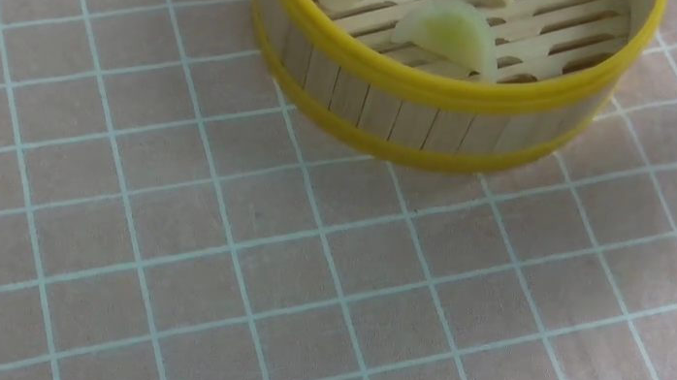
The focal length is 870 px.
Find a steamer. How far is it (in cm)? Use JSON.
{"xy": [460, 92], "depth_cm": 43.0}
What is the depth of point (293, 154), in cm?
48.7
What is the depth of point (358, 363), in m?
0.44
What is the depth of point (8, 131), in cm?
47.4
